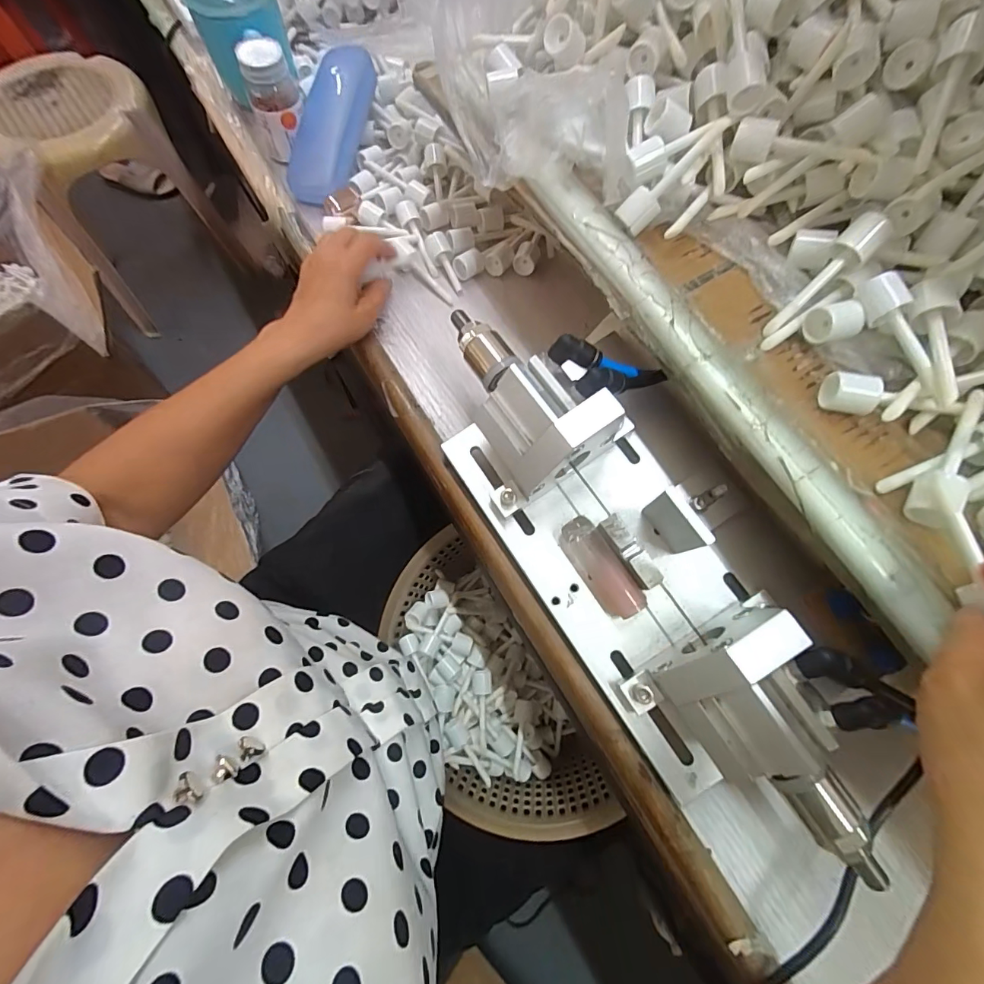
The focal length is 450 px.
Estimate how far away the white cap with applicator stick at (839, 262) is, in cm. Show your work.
Opposite edges: (763, 334), (886, 216)
Real size ≈ 9.8 cm
Apparent size = √((886 − 763)² + (334 − 216)²) = 170 px
Depth = focal length × real size ÷ apparent size = 450 × 9.8 ÷ 170 = 25.9 cm
